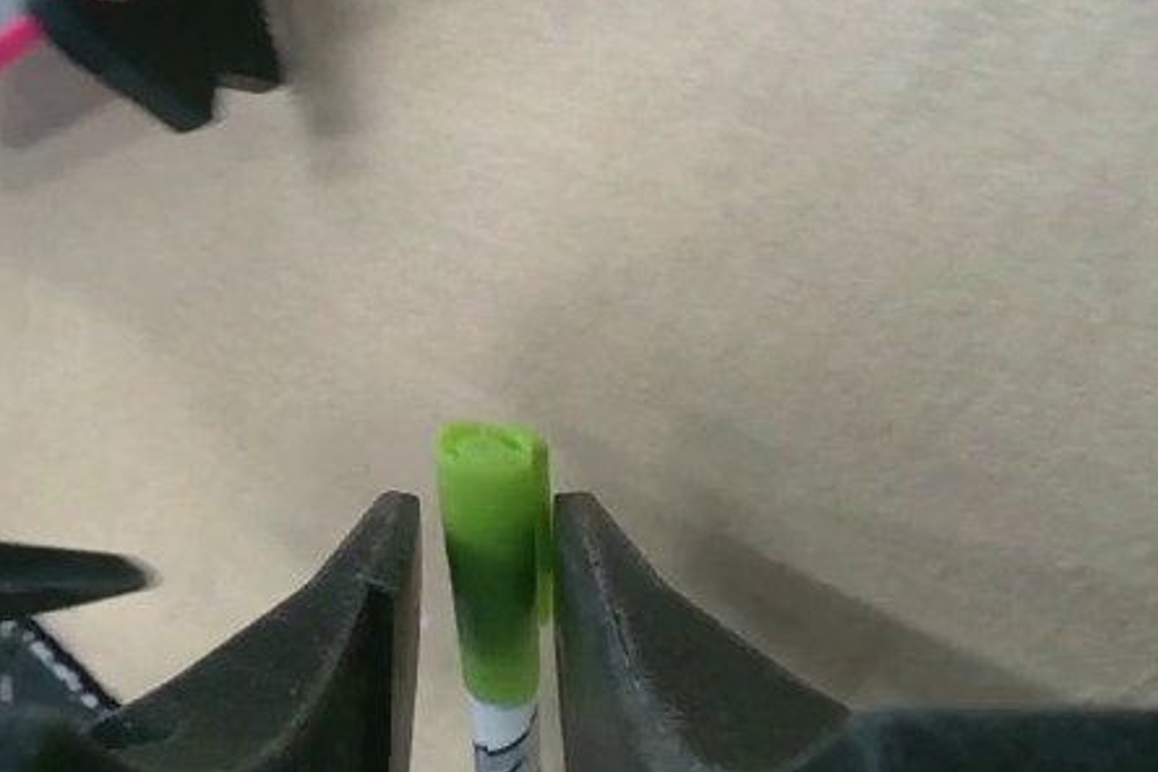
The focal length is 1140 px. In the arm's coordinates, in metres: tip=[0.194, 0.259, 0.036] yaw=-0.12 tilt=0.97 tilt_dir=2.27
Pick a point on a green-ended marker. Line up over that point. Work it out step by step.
Green-ended marker: at (496, 496)
Spot straight below the gripper: (613, 468)
Offset right in the picture ≈ 0.010 m, after correcting for the viewing angle (in raw pixels, the point is left of the landing spot)
Offset up in the picture ≈ 0.007 m, after correcting for the viewing angle (in raw pixels, the point is below the landing spot)
Picture right, in the arm's axes = (cos(yaw), sin(yaw)) = (cos(-0.12), sin(-0.12)) = (0.993, -0.120)
Picture up, in the arm's axes = (-sin(yaw), cos(yaw)) = (0.120, 0.993)
Move = offset right × picture right + offset up × picture up = 0.010 × (0.993, -0.120) + 0.007 × (0.120, 0.993) = (0.011, 0.006) m
New position = tip + move = (0.194, 0.259) + (0.011, 0.006) = (0.205, 0.265) m
Length of the move = √(0.011² + 0.006²) = 0.013 m
Lined up before moving (within 0.02 m)? 0.013 < 0.02, so yes
